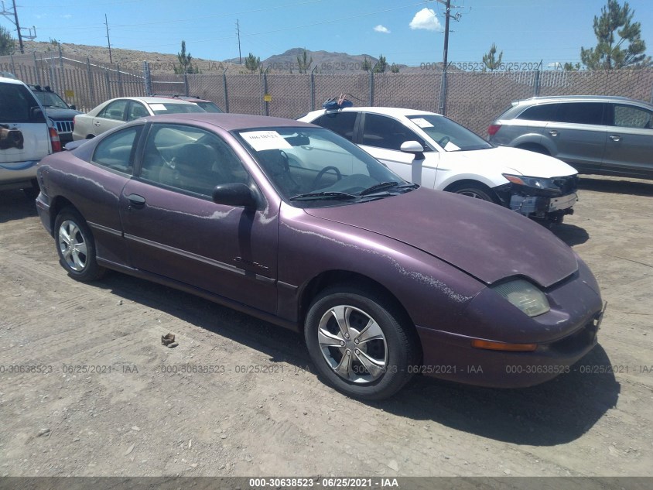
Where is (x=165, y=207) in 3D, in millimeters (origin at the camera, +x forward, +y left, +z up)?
(4032, 1235, 286)

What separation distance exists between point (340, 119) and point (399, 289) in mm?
5007

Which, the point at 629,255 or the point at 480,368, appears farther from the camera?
the point at 629,255

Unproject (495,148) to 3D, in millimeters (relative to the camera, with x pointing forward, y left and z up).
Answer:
(7225, -2332, 1334)

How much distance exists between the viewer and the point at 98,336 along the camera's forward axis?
3988 millimetres

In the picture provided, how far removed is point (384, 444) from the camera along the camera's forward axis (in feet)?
9.27

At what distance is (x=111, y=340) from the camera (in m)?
3.93

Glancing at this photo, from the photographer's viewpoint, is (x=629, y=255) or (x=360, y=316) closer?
(x=360, y=316)

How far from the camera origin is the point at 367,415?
3086 millimetres

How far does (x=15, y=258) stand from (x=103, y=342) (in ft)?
8.42

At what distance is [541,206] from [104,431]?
17.0ft

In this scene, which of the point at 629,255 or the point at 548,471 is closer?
the point at 548,471

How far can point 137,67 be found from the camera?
172 ft

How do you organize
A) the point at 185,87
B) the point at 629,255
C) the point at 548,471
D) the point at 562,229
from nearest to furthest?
the point at 548,471 → the point at 629,255 → the point at 562,229 → the point at 185,87

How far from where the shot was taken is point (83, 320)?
4232mm

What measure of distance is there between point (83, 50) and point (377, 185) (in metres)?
85.5

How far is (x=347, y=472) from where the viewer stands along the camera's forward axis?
2.62 m

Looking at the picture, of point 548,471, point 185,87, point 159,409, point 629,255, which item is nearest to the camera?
point 548,471

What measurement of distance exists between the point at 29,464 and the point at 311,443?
1432mm

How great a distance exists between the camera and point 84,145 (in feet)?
16.6

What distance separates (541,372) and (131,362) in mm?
2630

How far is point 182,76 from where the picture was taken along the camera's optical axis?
2136 centimetres

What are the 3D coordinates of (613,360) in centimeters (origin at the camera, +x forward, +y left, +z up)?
(372, -204, -82)
